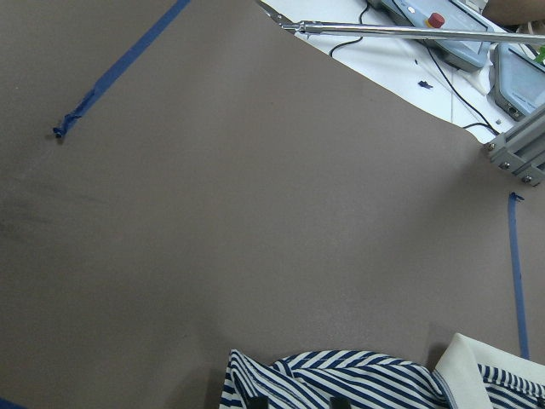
[request] Pixel (474, 242): less than 60 centimeters from camera?
[reply] Yes.
[request] What's the straight distance from pixel (396, 208) over to pixel (184, 355) in cm?
[reply] 22.4
[request] dist pixel (433, 307) to pixel (289, 216) in cm?
[reply] 13.5
